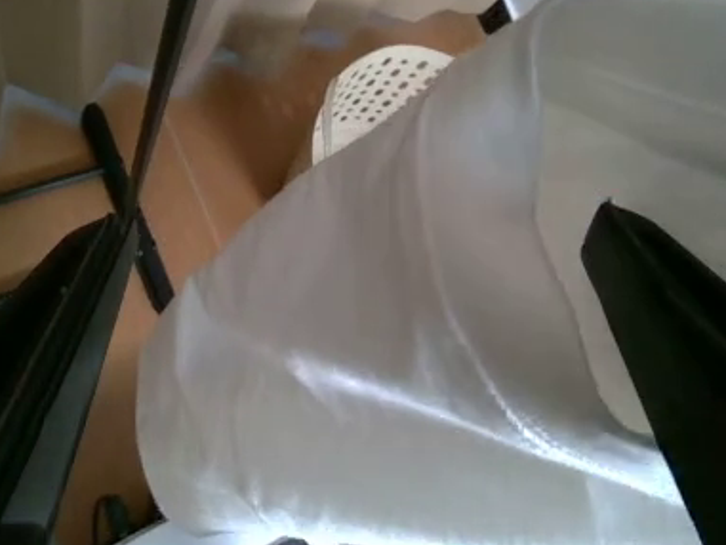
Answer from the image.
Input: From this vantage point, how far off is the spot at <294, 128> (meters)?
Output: 1.27 m
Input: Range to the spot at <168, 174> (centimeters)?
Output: 114 cm
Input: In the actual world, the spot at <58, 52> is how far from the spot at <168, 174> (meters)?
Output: 0.31 m
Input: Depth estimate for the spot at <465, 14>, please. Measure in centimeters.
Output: 147 cm
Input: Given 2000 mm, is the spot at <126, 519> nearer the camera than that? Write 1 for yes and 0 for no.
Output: 1
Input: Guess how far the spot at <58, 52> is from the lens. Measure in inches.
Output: 35 in
